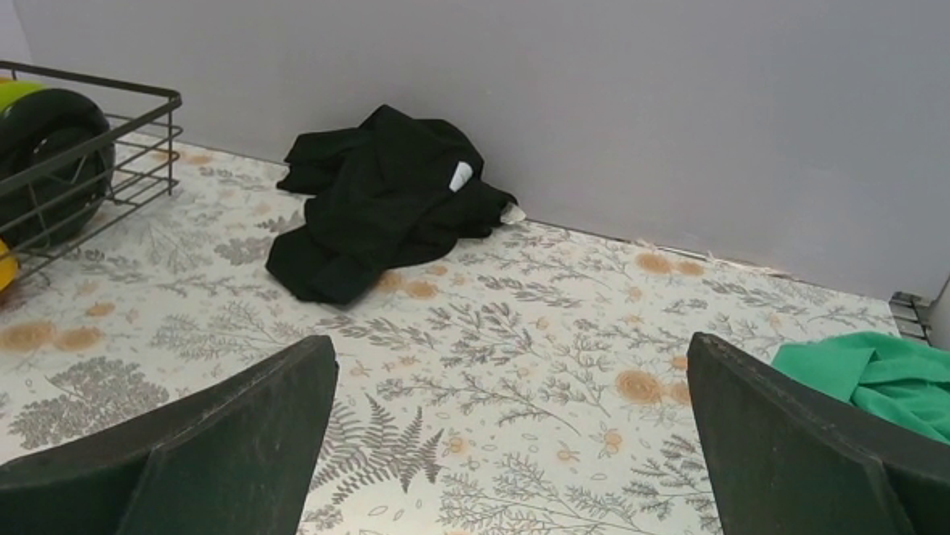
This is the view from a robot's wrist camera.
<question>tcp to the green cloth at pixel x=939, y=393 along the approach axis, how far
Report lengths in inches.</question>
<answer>5.0 in</answer>
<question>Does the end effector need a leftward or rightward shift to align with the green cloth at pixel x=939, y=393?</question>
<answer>right</answer>
